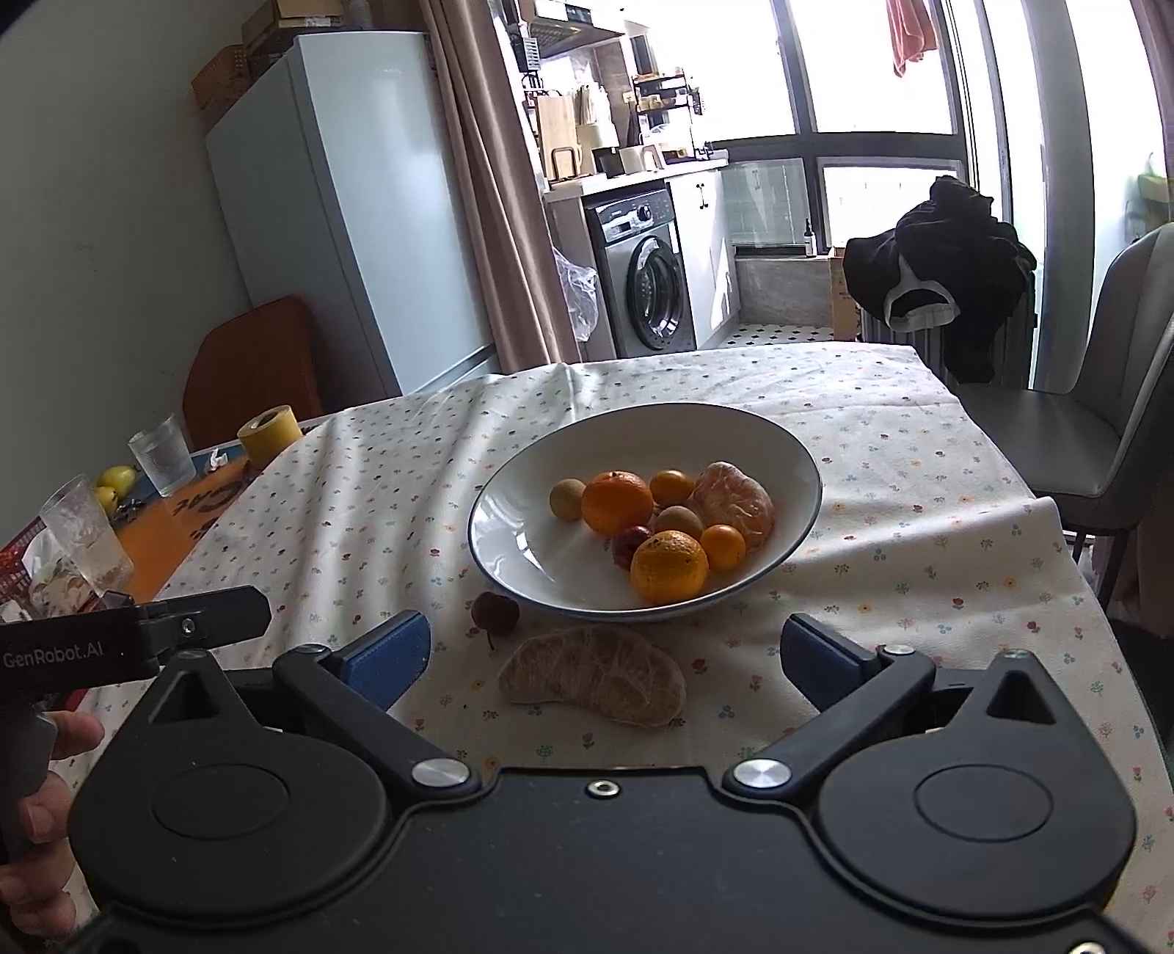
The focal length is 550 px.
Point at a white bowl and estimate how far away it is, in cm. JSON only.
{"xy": [552, 564], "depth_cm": 32.4}
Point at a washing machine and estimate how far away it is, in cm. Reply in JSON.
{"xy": [633, 233], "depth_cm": 179.2}
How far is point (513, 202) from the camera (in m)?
1.233
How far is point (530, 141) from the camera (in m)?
1.232
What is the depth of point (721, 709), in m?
0.226
